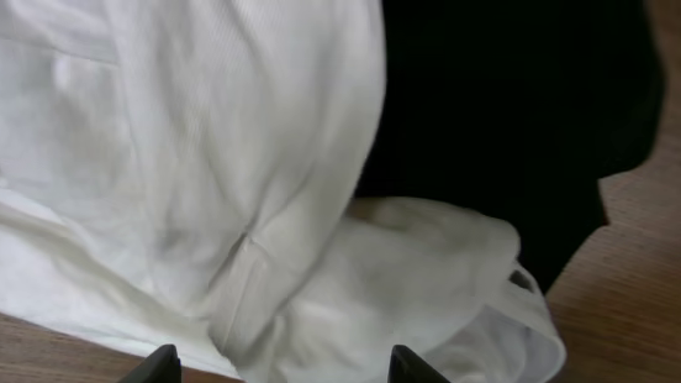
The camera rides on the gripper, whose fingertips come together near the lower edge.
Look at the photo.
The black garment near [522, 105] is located 167 mm from the end effector's fingertips.
